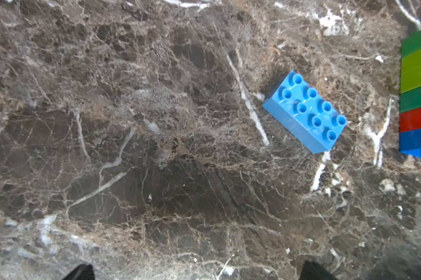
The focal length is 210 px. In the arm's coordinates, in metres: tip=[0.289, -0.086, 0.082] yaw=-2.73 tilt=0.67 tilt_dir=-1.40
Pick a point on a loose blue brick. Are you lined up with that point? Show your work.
Loose blue brick: at (304, 112)
Going straight down, the gripper lands at: (178, 238)
Gap right in the picture: about 0.098 m
Gap up in the picture: about 0.092 m
Picture right, in the arm's axes = (cos(yaw), sin(yaw)) = (cos(-2.73), sin(-2.73)) = (-0.916, -0.400)
Picture up, in the arm's axes = (-sin(yaw), cos(yaw)) = (0.400, -0.916)
Move = gap right * picture right + gap up * picture up = 0.098 * (-0.916, -0.400) + 0.092 * (0.400, -0.916) = (-0.053, -0.123) m
Target = tip + move = (0.289, -0.086) + (-0.053, -0.123) = (0.236, -0.209) m
Distance to move = sqrt((-0.053)^2 + (-0.123)^2) = 0.134 m
Lined up (within 0.02 m)? 0.134 >= 0.02, so no
